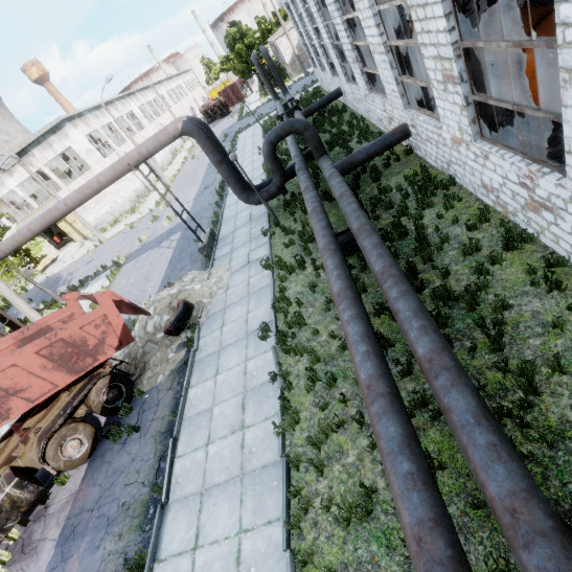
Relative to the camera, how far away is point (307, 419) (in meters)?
7.03

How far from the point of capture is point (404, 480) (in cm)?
415

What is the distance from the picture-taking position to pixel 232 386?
8970 millimetres

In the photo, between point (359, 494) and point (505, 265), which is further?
point (505, 265)

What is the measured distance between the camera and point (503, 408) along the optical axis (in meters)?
4.96

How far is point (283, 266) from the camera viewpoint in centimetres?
1153

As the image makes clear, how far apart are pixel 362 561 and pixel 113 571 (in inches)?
212

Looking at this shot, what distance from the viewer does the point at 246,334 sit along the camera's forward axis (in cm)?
1026

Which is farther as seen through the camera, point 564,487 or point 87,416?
point 87,416

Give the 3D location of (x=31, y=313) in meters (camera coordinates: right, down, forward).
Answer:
(-11.51, 1.21, 15.68)

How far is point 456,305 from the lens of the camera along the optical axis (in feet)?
22.9

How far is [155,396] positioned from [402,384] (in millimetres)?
7617

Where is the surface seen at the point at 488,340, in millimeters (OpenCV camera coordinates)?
(3571, 950, 5769)

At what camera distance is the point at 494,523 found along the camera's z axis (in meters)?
4.40

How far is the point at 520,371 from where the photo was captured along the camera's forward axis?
527 cm

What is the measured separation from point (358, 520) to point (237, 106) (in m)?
63.4

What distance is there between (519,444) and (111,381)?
10.4m

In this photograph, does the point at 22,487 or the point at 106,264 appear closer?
the point at 22,487

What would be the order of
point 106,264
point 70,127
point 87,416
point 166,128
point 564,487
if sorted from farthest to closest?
point 70,127 > point 106,264 > point 166,128 > point 87,416 > point 564,487

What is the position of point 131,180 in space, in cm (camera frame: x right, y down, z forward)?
(-1707, -1174, 3746)

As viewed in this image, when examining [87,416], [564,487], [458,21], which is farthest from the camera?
[87,416]

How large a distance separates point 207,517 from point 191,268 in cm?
1139

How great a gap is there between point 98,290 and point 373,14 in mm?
20972
